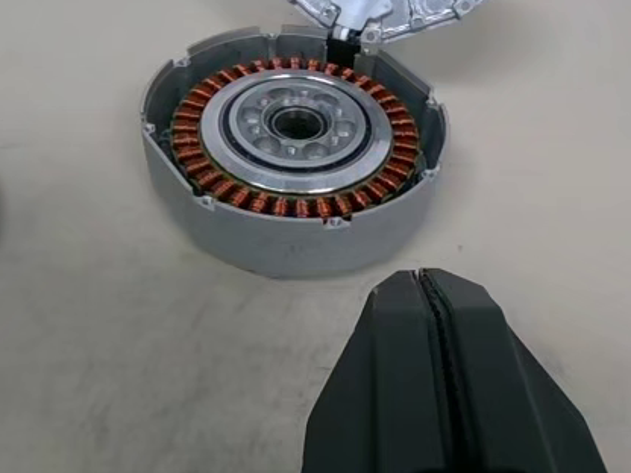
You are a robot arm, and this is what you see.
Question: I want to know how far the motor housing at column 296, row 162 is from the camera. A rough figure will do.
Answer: I'd estimate 18cm.

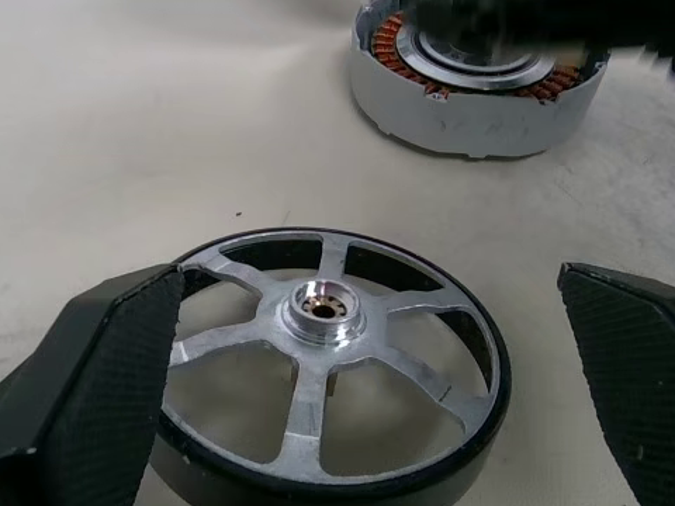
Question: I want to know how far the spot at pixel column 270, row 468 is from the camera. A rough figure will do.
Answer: I'd estimate 9cm.

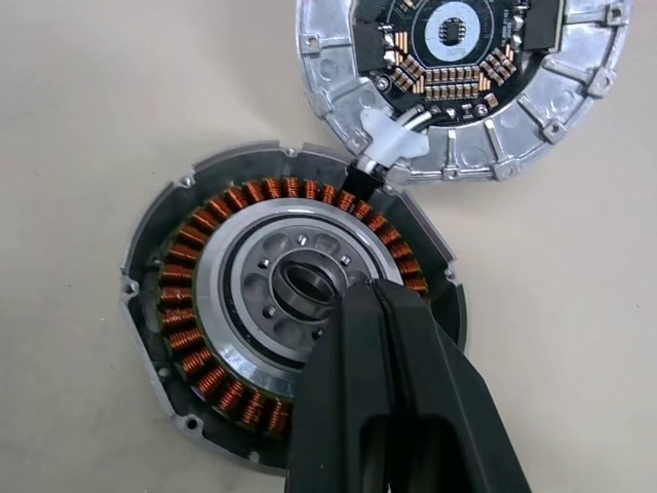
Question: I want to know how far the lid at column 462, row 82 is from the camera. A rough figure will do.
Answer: I'd estimate 13cm.

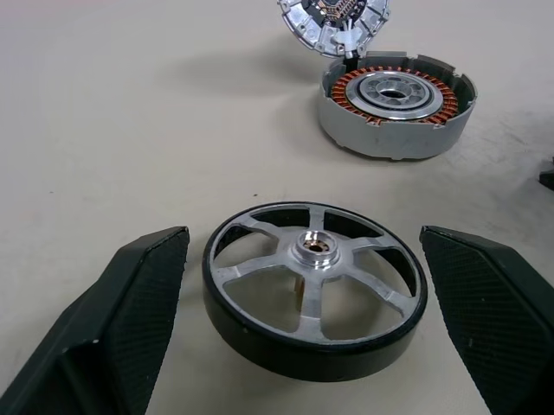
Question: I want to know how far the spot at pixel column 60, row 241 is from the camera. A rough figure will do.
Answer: I'd estimate 17cm.

